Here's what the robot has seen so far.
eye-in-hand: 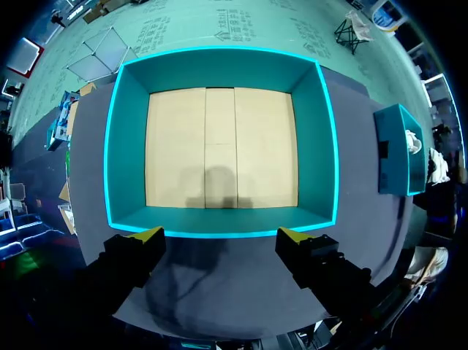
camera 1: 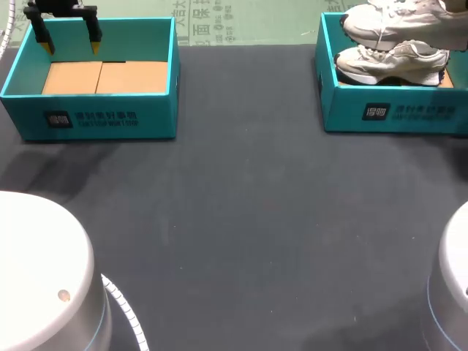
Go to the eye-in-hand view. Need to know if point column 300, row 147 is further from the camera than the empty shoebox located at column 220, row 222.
Yes.

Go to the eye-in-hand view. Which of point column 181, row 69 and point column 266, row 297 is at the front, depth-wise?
Point column 181, row 69.

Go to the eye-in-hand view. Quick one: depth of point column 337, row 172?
20.0 cm.

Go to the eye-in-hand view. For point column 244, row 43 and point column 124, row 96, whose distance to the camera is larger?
Point column 244, row 43.

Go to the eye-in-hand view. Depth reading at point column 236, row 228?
21.2 cm.

